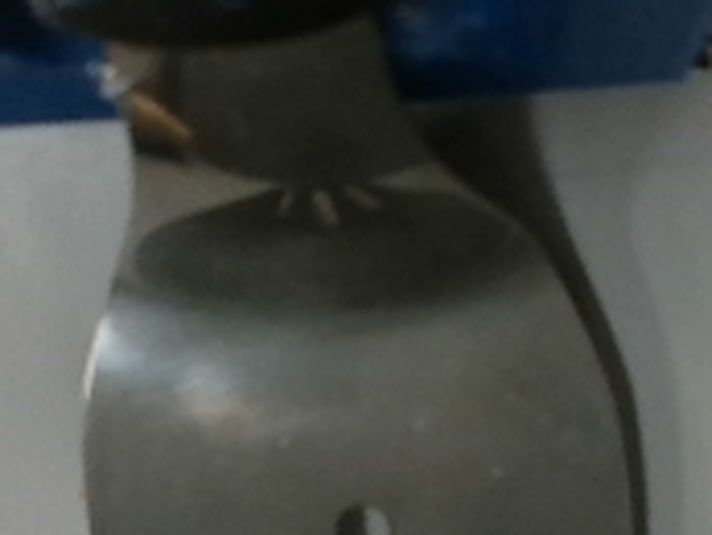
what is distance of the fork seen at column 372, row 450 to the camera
9.7 cm

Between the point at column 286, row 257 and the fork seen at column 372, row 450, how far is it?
2.0 cm

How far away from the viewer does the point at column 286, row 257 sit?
8.6 cm

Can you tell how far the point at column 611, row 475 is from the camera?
9.6 cm

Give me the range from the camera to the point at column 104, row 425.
9.9 cm

